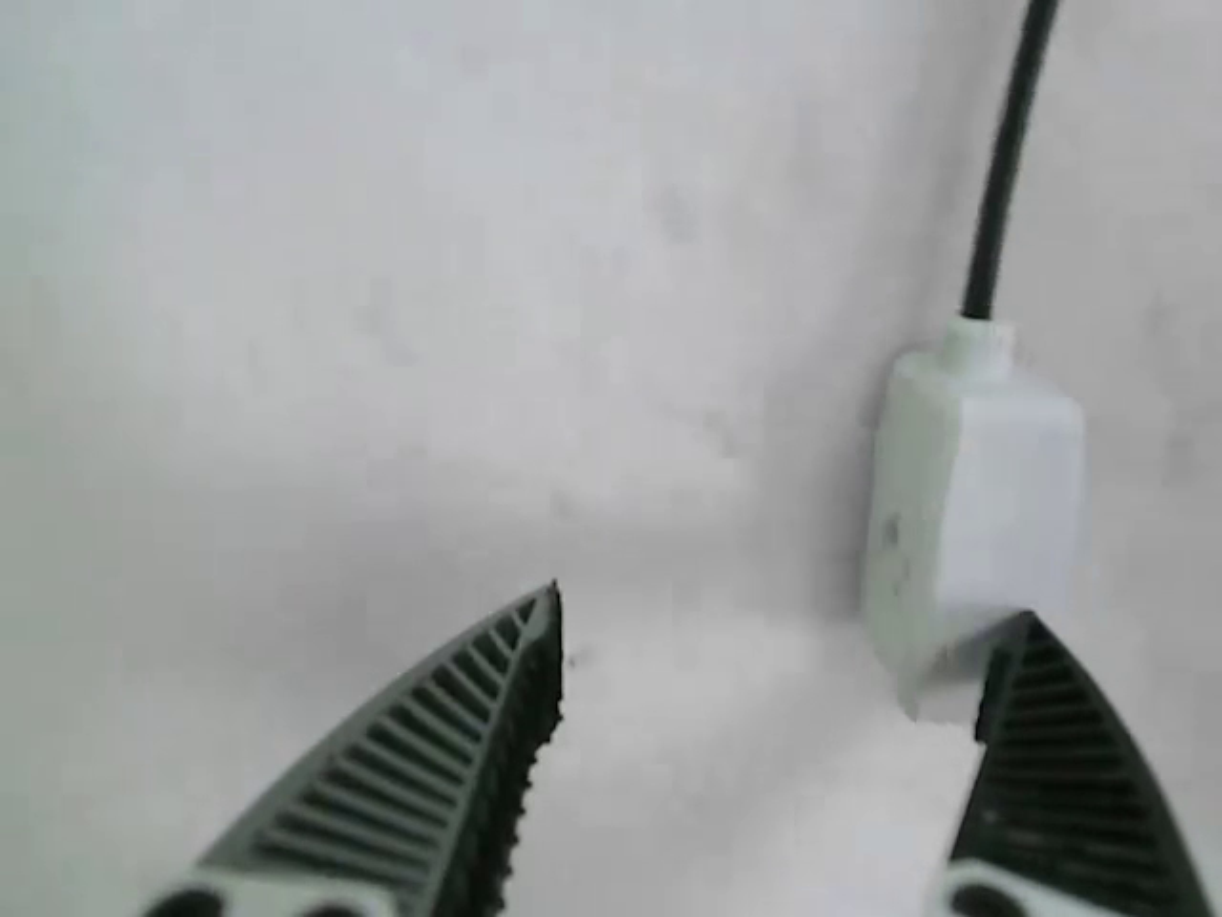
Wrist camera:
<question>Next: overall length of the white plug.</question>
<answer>0.054m.</answer>
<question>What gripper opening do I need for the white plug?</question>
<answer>0.028m.</answer>
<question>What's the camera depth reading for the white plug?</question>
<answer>0.112m.</answer>
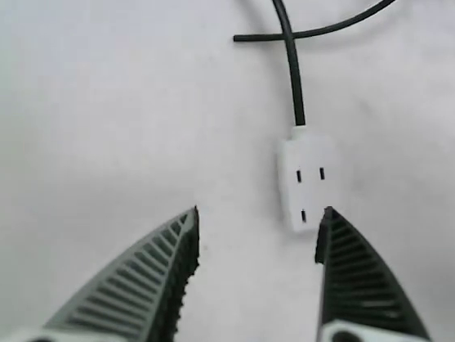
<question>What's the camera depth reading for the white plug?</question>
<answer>0.208m.</answer>
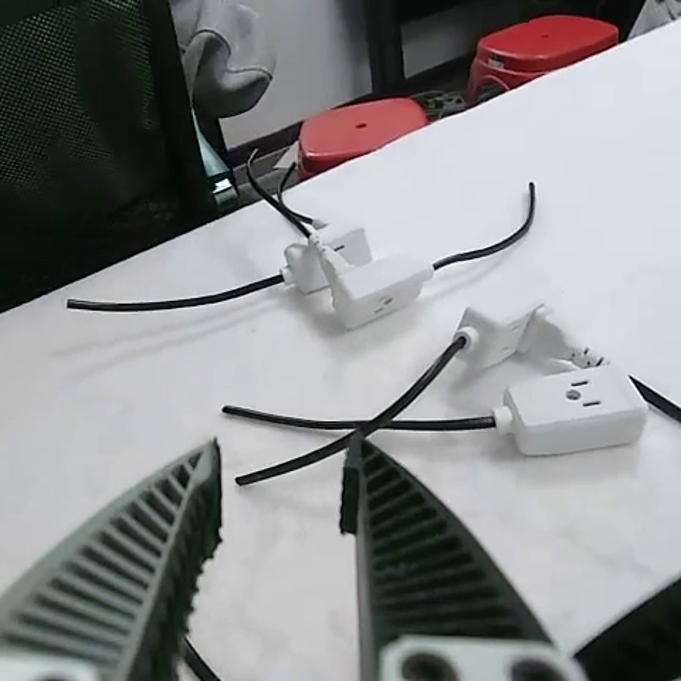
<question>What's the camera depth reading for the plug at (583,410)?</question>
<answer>0.251m.</answer>
